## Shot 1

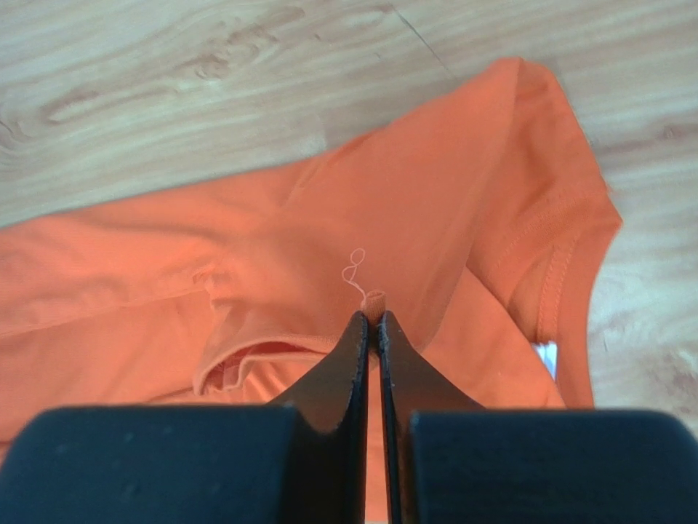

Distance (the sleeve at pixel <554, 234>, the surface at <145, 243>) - 27.0cm
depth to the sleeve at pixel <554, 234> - 26.2cm
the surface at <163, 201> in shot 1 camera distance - 33.2cm
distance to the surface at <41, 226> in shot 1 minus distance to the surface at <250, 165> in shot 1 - 4.8cm
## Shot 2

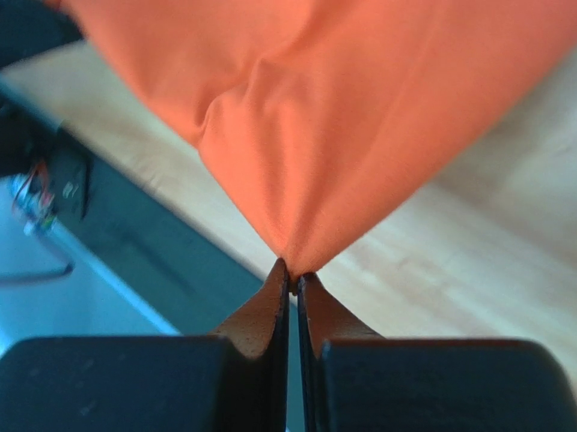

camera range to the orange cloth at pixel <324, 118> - 15.2cm
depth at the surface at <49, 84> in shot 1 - 34.9cm
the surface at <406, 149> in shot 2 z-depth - 14.8cm
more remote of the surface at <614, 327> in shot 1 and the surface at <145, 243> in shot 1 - The surface at <145, 243> in shot 1
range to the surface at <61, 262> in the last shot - 46.0cm
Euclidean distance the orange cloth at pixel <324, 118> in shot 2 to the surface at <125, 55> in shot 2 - 11.8cm
